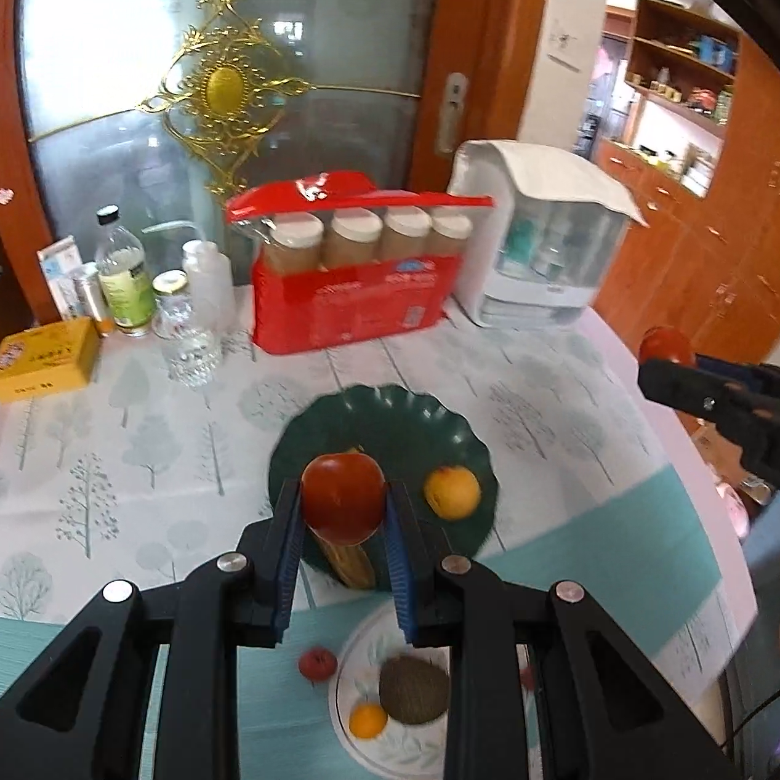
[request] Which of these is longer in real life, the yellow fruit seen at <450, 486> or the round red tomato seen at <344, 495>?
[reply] The yellow fruit
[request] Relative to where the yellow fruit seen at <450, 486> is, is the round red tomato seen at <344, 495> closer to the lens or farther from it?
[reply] Closer
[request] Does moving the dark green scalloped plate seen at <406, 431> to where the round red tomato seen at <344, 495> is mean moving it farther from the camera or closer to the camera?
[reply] Closer
